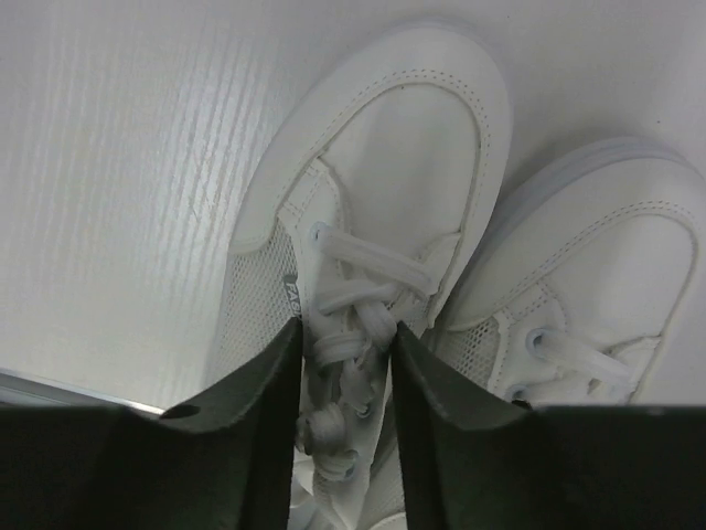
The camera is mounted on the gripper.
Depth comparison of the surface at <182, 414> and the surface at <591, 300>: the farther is the surface at <591, 300>.
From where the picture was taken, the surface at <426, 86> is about 128 millimeters away.
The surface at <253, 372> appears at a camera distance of 96 millimeters.
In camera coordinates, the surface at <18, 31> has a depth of 165 millimeters.
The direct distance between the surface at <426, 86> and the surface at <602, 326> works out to 98 millimeters.
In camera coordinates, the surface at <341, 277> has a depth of 128 millimeters.
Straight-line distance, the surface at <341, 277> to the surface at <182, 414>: 66 millimeters.
